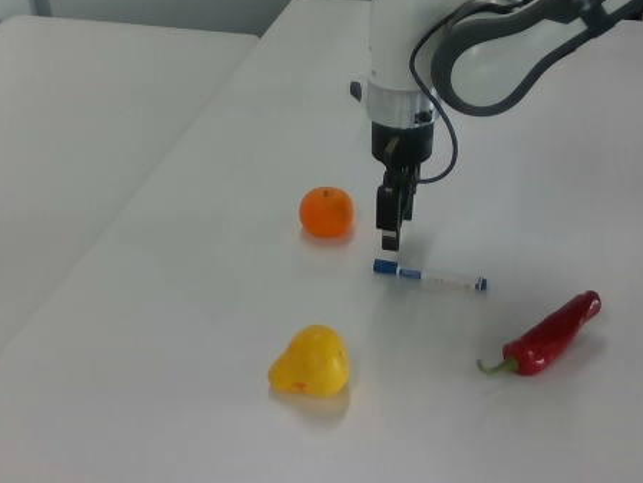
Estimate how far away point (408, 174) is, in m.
1.077
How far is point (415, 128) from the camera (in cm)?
104.1
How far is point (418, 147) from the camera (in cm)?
103.5
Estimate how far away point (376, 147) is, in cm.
105.5
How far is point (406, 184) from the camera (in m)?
1.074
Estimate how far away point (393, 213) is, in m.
1.049
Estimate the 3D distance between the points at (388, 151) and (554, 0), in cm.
27.4
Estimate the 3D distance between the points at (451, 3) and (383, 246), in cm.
31.6
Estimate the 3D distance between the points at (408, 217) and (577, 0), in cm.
40.3
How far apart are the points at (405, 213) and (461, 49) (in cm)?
33.3
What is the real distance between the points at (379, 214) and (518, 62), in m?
0.269
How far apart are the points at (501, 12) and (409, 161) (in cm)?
21.4
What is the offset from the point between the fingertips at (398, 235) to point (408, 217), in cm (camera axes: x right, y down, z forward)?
1.7, -2.3, 2.0
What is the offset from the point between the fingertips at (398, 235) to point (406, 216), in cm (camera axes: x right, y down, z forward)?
1.5, -2.5, 2.0
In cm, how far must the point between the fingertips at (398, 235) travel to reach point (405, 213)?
3.6
